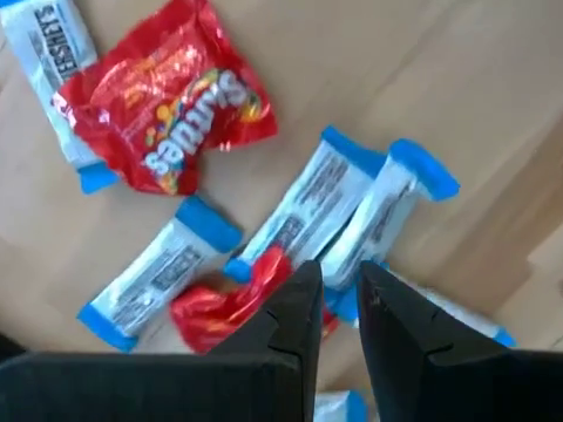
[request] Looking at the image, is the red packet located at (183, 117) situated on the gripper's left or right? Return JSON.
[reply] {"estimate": "left"}
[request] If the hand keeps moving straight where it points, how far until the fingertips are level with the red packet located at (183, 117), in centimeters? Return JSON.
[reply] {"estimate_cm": 6.8}
